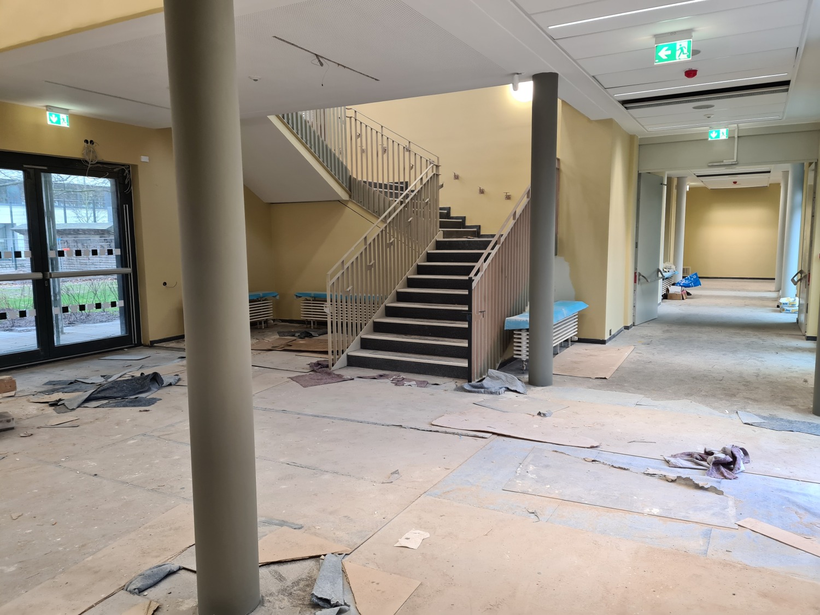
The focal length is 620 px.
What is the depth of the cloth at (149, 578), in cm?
285.6
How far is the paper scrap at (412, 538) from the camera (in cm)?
319.2
